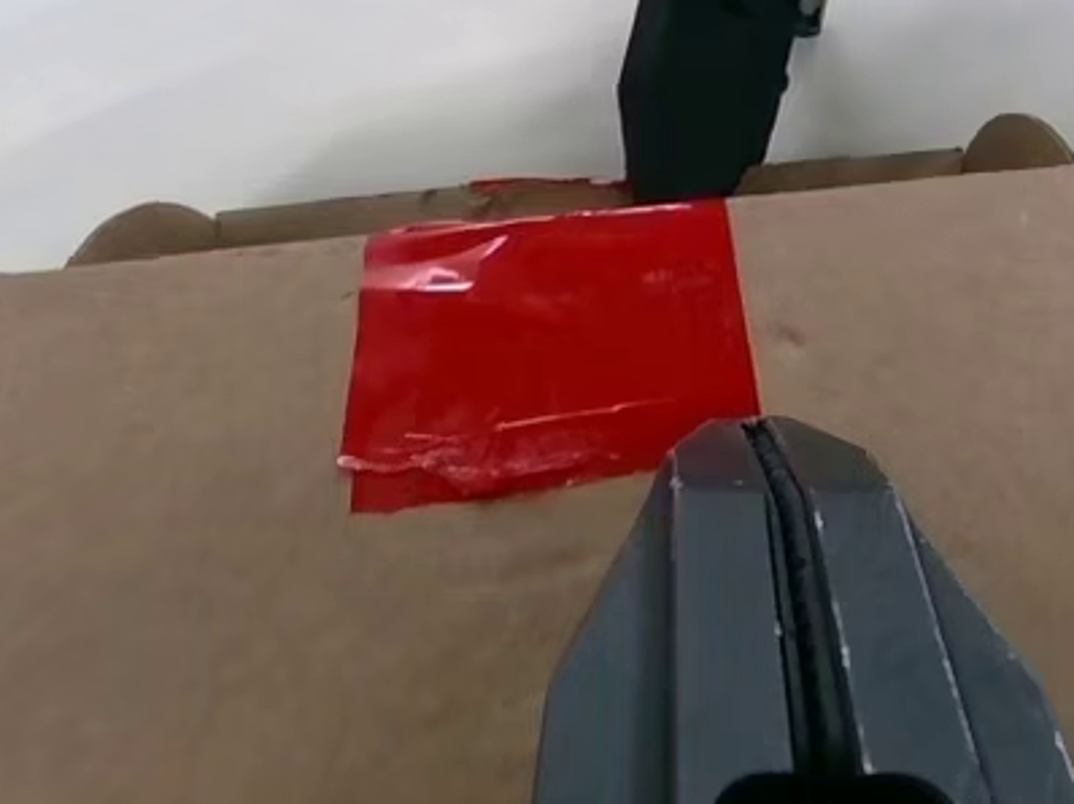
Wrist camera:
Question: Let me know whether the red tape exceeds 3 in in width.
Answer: No

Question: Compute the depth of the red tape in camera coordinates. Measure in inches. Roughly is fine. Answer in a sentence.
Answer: The camera is 5 in from the red tape.

